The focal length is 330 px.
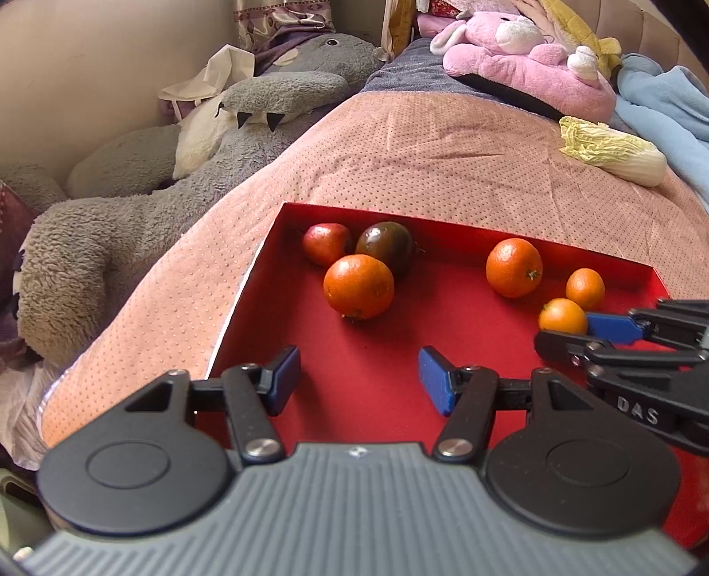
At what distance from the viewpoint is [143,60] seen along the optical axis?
74.7cm

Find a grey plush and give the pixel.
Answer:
(145, 187)

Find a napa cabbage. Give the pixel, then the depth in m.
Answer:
[614,153], 0.364 m

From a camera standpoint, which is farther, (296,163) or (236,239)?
(296,163)

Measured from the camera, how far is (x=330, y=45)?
3.347 ft

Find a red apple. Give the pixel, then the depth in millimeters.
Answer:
[326, 243], 203 millimeters

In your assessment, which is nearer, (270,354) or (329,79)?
(270,354)

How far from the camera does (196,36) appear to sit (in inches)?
35.58

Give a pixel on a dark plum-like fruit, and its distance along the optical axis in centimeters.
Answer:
[384, 245], 19.7 centimeters

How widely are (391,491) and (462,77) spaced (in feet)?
2.213

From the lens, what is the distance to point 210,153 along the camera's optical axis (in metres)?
0.708

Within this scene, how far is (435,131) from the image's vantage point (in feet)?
1.222

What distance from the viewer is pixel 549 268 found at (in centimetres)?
22.9

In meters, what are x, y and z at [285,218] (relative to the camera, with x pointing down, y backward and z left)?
(-0.036, -0.215, 0.050)

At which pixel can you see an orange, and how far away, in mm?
[358, 286], 170 mm

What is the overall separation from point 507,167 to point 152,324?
0.381 metres

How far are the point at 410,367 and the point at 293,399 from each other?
0.216 ft

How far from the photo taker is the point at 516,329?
0.648ft

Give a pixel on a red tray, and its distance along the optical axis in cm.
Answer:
(248,306), 16.8 cm

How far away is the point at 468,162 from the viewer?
0.338 m

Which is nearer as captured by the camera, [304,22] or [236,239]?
[236,239]

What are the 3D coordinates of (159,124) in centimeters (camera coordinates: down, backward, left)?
(-53.0, -93.5, 71.7)

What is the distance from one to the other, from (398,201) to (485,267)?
0.093 m
